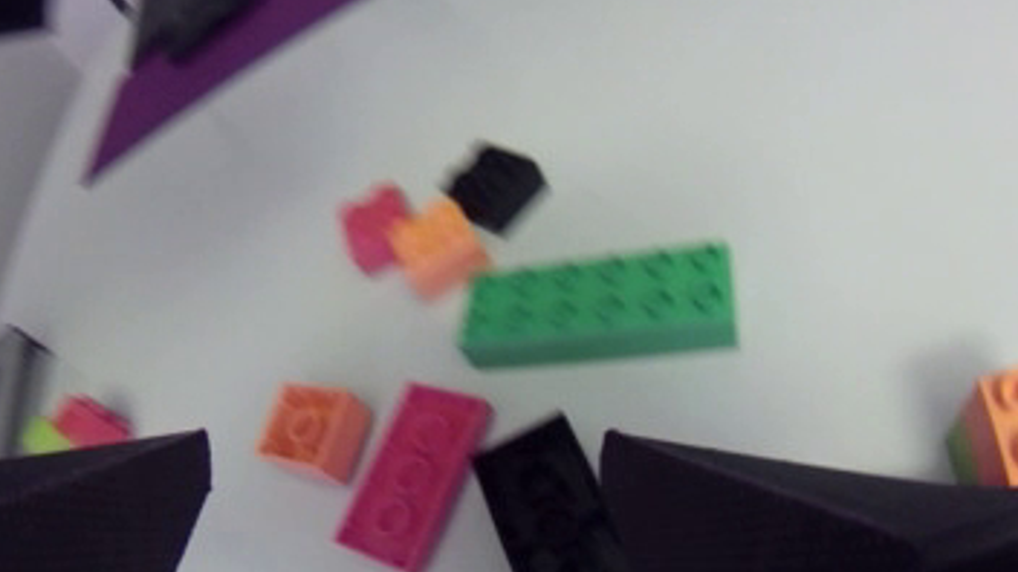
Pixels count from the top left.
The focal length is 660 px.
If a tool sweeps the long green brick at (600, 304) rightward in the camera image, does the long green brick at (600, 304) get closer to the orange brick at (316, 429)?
no

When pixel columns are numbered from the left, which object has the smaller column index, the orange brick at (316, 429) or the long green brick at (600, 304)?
the orange brick

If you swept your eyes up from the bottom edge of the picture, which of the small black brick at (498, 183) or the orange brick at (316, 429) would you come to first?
the orange brick

